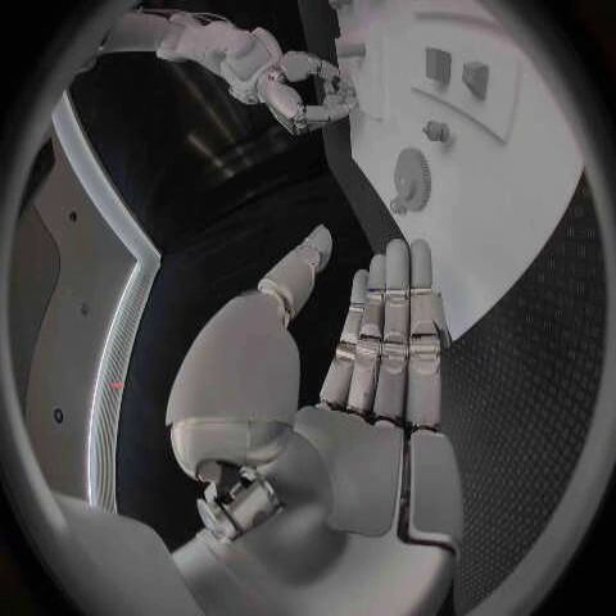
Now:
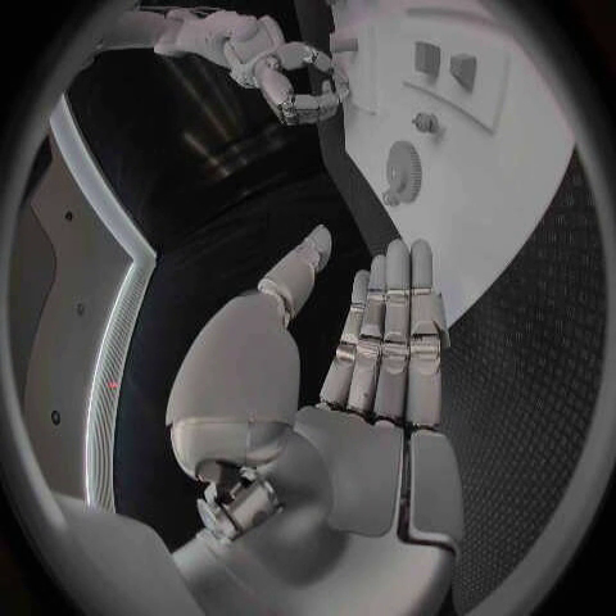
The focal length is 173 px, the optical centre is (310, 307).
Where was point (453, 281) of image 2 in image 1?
[461, 291]
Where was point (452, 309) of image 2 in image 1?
[462, 320]
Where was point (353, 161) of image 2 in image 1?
[360, 167]
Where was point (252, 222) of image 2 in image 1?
[256, 224]
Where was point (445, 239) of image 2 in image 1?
[454, 249]
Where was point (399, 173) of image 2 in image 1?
[408, 181]
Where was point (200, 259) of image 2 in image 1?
[204, 260]
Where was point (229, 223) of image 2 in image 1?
[232, 225]
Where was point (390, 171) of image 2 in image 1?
[398, 179]
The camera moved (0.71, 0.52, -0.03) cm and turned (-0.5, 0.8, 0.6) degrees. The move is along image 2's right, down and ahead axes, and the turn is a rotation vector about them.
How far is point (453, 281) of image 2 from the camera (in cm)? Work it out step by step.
In image 1: (461, 291)
Lens distortion: too large to triangulate
Depth by eye ≈ 14.1 cm
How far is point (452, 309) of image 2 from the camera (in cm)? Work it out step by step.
In image 1: (462, 320)
Lens distortion: too large to triangulate
Depth by eye ≈ 15.0 cm
